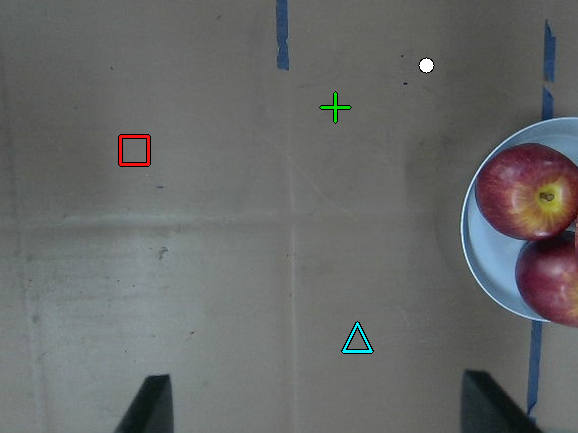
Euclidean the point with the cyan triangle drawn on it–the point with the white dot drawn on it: 25.6 cm
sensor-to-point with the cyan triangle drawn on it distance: 44.9 cm
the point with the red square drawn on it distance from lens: 42.1 cm
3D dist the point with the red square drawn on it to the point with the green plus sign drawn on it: 18.4 cm
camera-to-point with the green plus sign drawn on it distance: 41.9 cm
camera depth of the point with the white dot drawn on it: 41.5 cm
